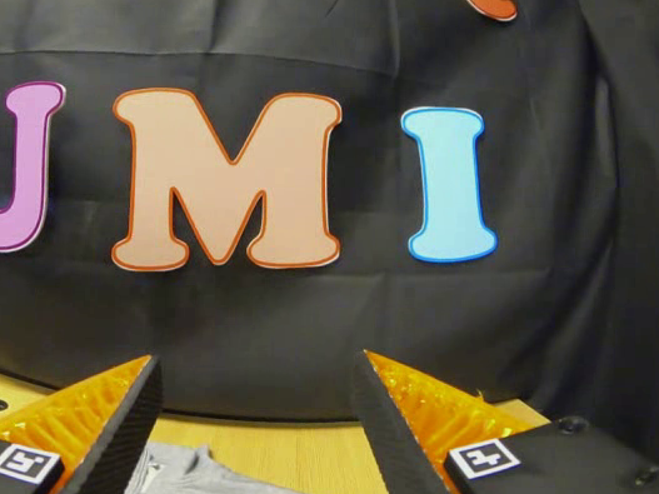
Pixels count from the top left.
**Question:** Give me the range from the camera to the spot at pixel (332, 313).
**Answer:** Its depth is about 22.6 in.

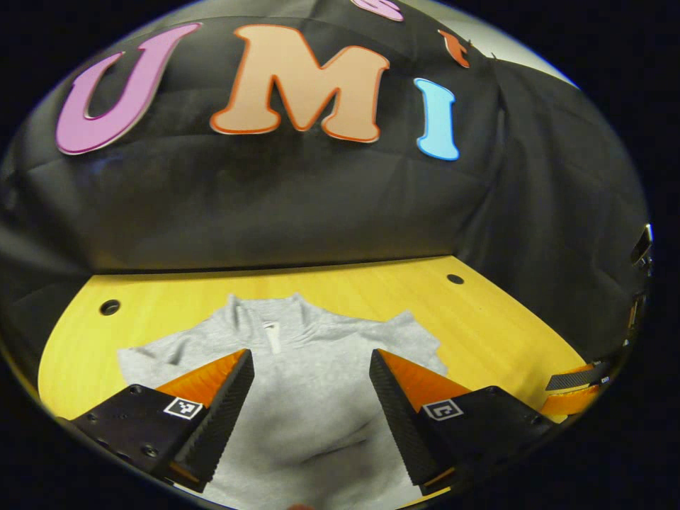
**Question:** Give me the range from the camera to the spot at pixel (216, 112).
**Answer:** Its depth is about 10.0 in.

